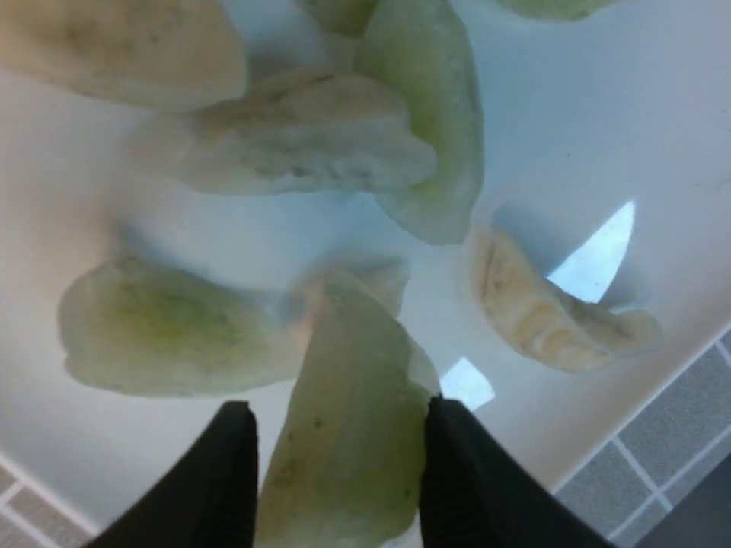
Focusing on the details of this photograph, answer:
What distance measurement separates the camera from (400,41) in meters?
0.153

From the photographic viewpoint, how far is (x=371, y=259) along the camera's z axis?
184 mm

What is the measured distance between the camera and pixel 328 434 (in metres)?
0.124

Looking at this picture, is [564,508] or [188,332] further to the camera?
[188,332]

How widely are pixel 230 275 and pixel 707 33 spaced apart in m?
0.149

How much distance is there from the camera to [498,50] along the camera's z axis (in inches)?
7.15

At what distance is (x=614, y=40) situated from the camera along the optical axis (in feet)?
0.629

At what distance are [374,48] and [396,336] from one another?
6.6cm

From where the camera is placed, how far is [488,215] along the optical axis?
0.631 feet

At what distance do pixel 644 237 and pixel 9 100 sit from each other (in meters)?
0.175

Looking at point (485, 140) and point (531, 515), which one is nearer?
point (531, 515)

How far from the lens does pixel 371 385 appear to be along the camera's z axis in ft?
0.426

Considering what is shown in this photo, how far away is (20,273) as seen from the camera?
0.158 meters

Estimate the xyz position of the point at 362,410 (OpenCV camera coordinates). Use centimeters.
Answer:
(-0.1, 2.5, 12.6)

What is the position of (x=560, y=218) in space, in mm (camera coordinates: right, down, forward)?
(56, -16, 200)

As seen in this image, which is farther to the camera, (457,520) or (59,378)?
(59,378)

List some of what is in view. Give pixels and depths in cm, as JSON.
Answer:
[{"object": "off-white dumpling", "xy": [292, 145], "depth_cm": 15.0}, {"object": "pleated dumpling", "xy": [550, 320], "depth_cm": 17.7}, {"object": "pale green held dumpling", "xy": [344, 448], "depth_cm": 12.1}]
